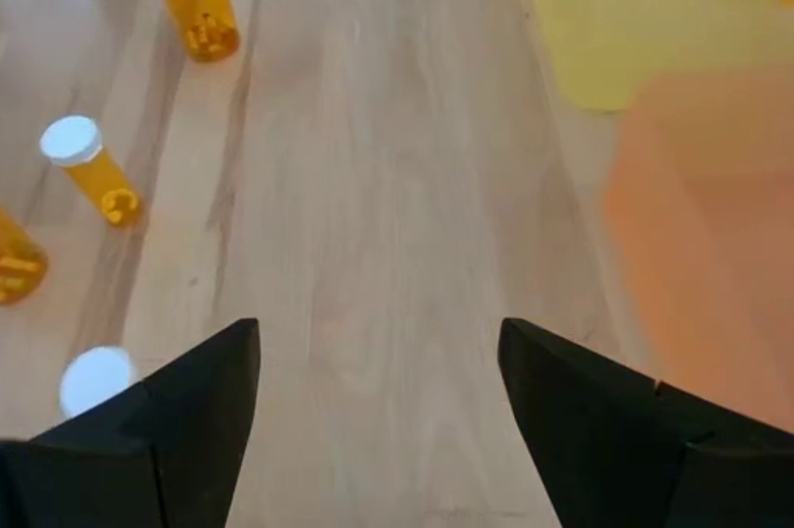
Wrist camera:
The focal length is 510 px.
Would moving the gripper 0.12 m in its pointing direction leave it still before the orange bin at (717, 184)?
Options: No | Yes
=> Yes
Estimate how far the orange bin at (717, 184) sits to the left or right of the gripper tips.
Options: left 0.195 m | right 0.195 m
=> right 0.195 m
